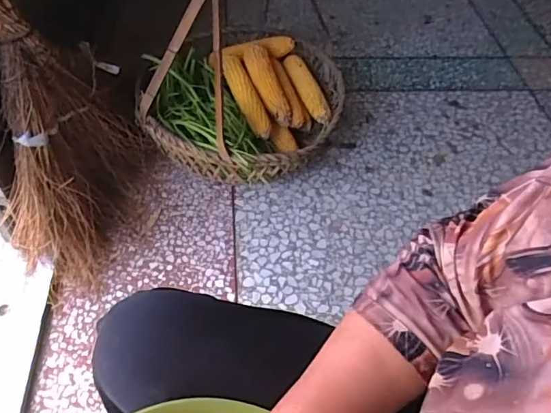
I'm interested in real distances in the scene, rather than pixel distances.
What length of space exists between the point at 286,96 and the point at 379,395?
2.724 ft

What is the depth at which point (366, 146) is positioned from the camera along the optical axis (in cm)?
120.2

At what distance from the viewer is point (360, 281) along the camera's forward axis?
96.4cm

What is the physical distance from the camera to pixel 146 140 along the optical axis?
102.6 centimetres

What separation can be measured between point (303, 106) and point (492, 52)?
2.551 feet

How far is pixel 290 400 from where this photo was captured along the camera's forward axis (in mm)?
344

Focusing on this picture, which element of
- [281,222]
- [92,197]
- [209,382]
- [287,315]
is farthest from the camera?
[281,222]

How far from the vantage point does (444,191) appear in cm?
113.3

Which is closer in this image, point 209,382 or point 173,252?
point 209,382

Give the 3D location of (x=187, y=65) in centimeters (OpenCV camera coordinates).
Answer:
(-20.5, -32.9, 106.8)

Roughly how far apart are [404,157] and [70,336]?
84.6cm

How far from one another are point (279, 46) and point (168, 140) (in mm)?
398

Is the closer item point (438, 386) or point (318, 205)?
point (438, 386)

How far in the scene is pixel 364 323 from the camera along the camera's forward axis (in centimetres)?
37.2

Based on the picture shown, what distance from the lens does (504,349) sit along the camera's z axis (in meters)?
0.273

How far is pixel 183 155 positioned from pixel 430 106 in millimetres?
742

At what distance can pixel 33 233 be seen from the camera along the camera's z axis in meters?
0.787

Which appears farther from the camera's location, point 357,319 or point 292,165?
point 292,165

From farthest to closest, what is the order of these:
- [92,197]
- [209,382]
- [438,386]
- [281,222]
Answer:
1. [281,222]
2. [92,197]
3. [209,382]
4. [438,386]

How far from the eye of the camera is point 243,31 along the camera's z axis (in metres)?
1.196

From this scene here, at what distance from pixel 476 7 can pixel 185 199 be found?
1.321 meters

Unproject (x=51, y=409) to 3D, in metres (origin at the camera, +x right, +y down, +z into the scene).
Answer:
(-0.363, 0.328, 0.752)

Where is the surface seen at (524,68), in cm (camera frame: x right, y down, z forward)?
(75.3, -42.7, 151.3)
